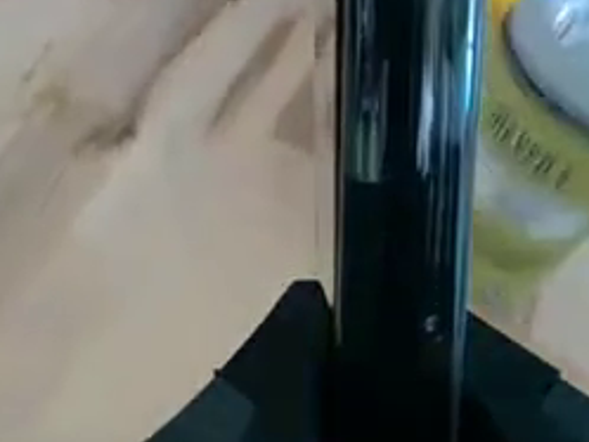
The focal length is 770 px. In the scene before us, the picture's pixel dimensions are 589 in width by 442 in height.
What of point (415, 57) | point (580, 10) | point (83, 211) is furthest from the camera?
point (83, 211)

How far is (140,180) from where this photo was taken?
325 millimetres

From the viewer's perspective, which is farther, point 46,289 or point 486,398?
point 46,289

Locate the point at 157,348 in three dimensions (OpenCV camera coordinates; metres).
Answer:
(-0.052, 0.048, 0.288)

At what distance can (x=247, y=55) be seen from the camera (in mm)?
388

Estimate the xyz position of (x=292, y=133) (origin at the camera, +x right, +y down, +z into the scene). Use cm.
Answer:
(-0.1, -4.3, 37.1)

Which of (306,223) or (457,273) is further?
(306,223)

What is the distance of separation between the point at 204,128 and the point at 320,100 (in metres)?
0.069

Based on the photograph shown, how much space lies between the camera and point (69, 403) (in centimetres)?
26.6

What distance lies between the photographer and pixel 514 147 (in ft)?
0.821

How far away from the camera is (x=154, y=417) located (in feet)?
0.899

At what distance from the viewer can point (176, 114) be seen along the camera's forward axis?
35.1cm

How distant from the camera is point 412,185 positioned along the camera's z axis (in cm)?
7.1

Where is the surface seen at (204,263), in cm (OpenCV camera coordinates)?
(-3.7, 1.7, 31.5)

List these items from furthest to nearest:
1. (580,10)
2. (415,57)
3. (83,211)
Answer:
(83,211), (580,10), (415,57)

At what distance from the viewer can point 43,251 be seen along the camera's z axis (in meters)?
0.292

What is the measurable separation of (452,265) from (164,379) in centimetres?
22.5

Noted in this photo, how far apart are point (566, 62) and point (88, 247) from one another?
187mm

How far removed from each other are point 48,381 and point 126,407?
0.029m

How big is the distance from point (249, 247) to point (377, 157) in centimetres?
25.8

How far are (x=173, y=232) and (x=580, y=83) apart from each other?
0.169m

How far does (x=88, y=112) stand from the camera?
13.16 inches
